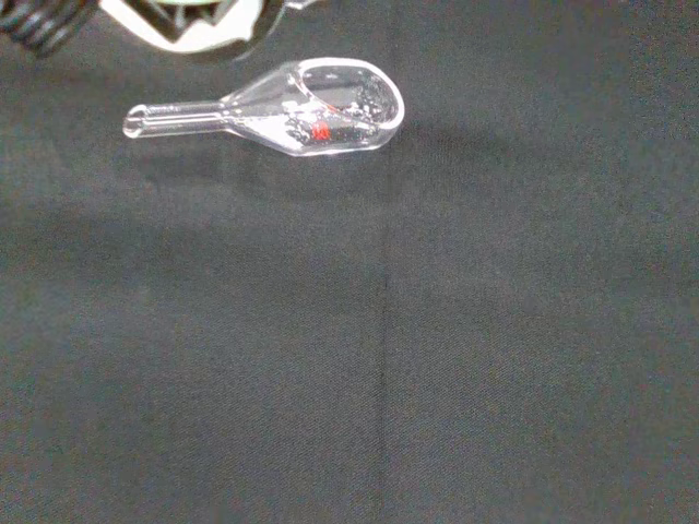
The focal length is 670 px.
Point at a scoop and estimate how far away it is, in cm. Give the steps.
Location: (295, 108)
Endpoints: (122, 127), (402, 98)
Span in the image = sqrt((402 - 122)^2 + (127 - 98)^2) = 281 px
Actual span: about 11.0 cm
Depth = focal length * actual span / span in the image = 670 * 11.0 / 281 = 26.2 cm
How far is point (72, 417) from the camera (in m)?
0.21
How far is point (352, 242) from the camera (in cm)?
25.8
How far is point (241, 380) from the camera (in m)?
0.23
